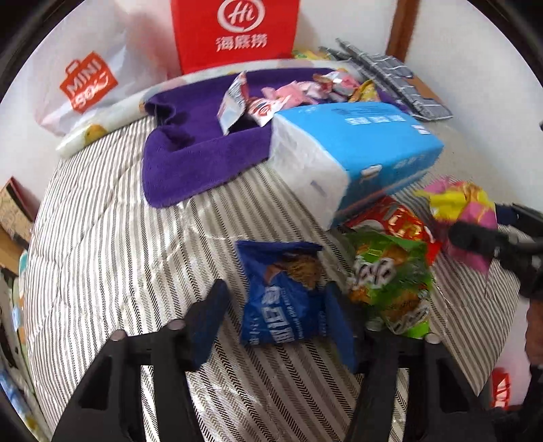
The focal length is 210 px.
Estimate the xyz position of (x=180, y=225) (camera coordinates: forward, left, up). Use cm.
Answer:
(14.9, 7.4, 0.5)

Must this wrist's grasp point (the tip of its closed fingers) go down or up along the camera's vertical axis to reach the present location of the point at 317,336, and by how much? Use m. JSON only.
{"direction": "down", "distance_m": 0.026}

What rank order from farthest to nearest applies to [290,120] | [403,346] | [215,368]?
[290,120] > [215,368] > [403,346]

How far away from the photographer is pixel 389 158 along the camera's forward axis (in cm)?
11.5

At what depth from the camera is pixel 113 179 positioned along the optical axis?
0.590 ft

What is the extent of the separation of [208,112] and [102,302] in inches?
10.07

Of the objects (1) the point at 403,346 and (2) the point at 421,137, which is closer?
(1) the point at 403,346

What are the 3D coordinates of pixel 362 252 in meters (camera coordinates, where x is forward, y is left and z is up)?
(0.106, -0.047, -0.011)

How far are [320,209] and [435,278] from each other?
11.4 centimetres

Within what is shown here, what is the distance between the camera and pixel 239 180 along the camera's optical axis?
6.90 inches

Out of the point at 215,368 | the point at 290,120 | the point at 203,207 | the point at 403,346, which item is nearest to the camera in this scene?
the point at 403,346

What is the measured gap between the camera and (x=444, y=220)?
0.379ft

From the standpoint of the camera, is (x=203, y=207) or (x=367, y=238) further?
(x=203, y=207)

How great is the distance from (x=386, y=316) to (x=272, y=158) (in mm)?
152

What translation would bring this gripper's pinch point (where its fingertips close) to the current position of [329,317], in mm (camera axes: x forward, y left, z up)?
(-32, -28, -9)

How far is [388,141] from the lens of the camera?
12.5 cm

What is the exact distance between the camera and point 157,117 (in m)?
0.186

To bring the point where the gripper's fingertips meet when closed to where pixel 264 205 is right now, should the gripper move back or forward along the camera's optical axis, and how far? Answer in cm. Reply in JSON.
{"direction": "forward", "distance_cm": 3.2}

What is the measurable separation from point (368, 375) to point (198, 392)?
0.313 ft

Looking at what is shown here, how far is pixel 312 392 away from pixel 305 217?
12.2 cm

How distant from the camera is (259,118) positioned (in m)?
0.167

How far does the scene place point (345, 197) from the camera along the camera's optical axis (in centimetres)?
11.7

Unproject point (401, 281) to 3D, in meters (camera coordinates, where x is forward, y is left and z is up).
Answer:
(0.082, -0.058, -0.023)

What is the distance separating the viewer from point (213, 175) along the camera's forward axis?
16.0cm

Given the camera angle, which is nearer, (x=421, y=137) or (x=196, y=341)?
(x=196, y=341)

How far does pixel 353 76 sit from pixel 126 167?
484mm

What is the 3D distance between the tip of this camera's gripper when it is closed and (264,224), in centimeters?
4.6
